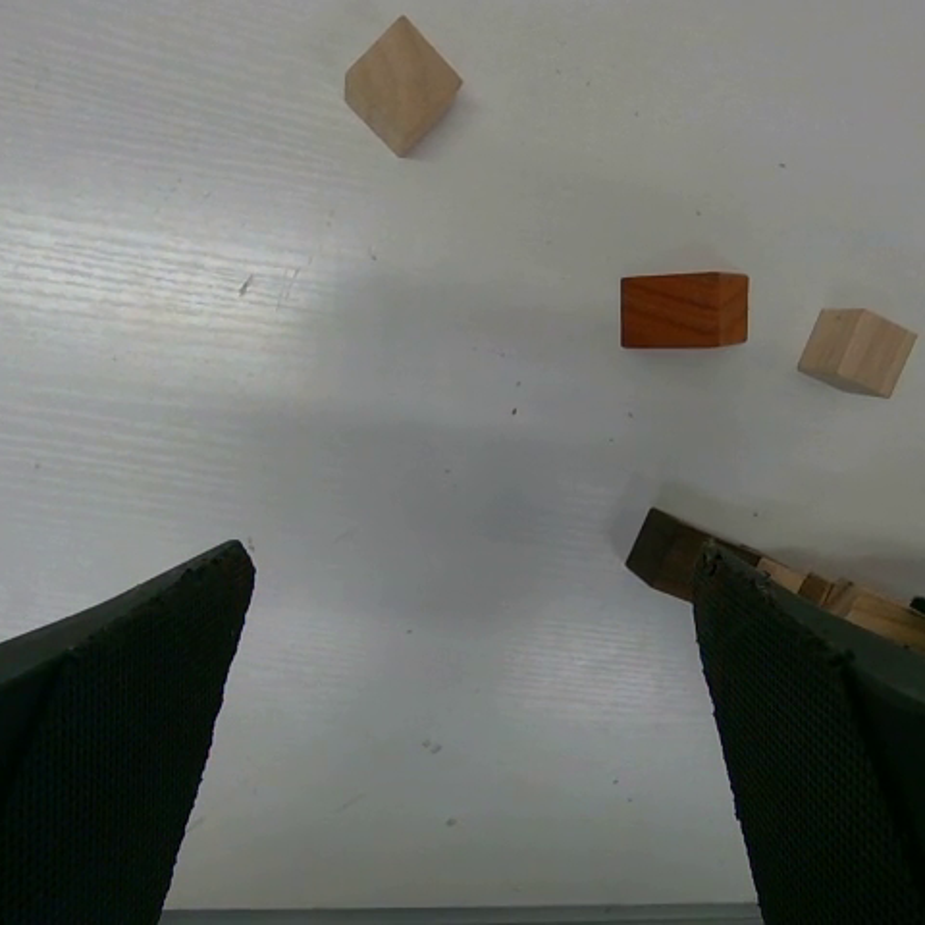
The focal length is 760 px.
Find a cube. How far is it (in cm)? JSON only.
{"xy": [858, 351], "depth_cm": 31.4}
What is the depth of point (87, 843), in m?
0.094
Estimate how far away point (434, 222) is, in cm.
29.8
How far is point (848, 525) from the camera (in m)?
0.362
